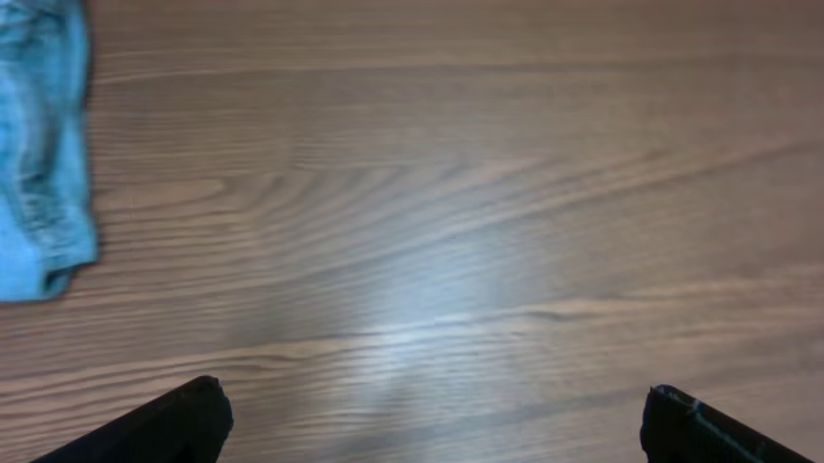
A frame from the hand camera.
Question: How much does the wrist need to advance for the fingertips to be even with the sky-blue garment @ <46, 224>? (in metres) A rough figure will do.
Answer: Something like 0.16 metres.

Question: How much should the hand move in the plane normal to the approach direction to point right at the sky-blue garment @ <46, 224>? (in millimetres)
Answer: It's 228 millimetres to the left and 30 millimetres down in the gripper's frame.

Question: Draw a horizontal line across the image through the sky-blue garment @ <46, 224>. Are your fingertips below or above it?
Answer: In the image, the fingertips are below the sky-blue garment @ <46, 224>.

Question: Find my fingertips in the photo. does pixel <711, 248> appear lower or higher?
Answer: In the photo, pixel <711, 248> appears higher than the fingertips.

